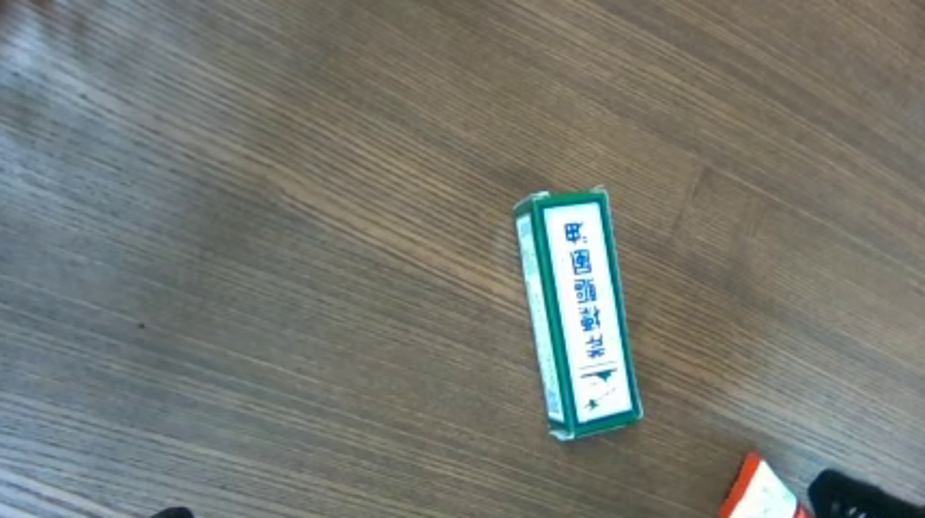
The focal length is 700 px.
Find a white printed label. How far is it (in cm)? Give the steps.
Pixel: (584, 276)
Edge pixels: (571, 204), (605, 416)
Size in the image = √((605 - 571)² + (416 - 204)²) = 215 px
Real size ≈ 8.4 cm
Distance = focal length · real size / size in the image = 700 · 8.4 / 215 = 27.3 cm
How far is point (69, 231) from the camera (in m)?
0.24
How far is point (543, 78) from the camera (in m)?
0.30
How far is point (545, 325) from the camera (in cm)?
27.5
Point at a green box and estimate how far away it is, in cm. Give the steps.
Pixel: (564, 224)
Edge pixels: (559, 196), (597, 433)
Size in the image = √((597 - 559)² + (433 - 196)²) = 240 px
Real size ≈ 9.3 cm
Distance = focal length · real size / size in the image = 700 · 9.3 / 240 = 27.1 cm
